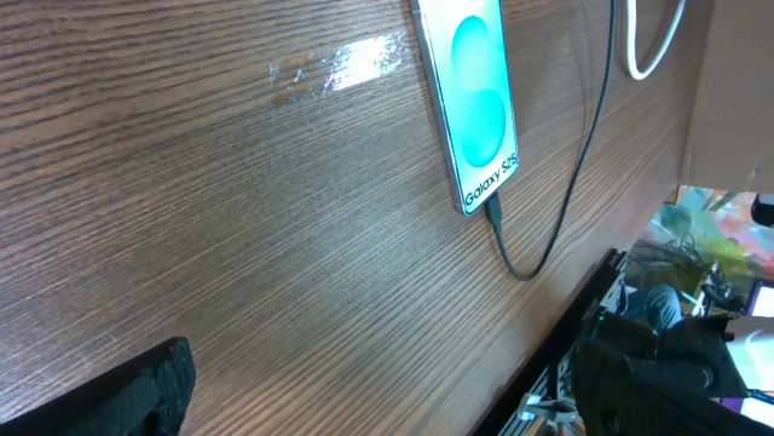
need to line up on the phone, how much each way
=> right 4.0 centimetres / up 7.4 centimetres
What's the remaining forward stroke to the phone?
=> 17.4 centimetres
